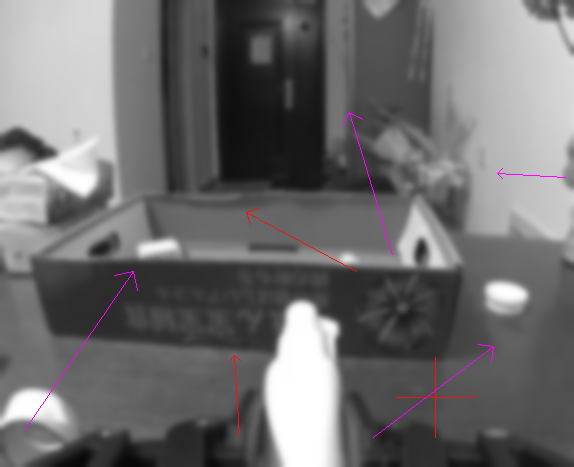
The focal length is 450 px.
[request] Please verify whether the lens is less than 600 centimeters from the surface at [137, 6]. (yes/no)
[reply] yes
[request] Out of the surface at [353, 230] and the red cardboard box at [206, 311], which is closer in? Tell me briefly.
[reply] Should be the red cardboard box at [206, 311].
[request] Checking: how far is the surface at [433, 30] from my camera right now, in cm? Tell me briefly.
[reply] I'd say 265.4 centimeters.
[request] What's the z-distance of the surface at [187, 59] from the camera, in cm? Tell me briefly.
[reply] It's 387.9 centimeters away.
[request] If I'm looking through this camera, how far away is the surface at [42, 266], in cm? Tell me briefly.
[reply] 31.9 centimeters from the camera.
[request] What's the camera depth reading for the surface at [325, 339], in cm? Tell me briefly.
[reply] It's about 16.2 centimeters away.
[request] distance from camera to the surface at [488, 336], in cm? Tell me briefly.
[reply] I'd estimate 32.9 centimeters.
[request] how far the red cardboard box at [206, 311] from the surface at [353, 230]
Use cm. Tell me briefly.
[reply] My estimate is 24.7 centimeters.
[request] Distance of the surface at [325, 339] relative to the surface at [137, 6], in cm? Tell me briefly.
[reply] 328.4 centimeters or so.
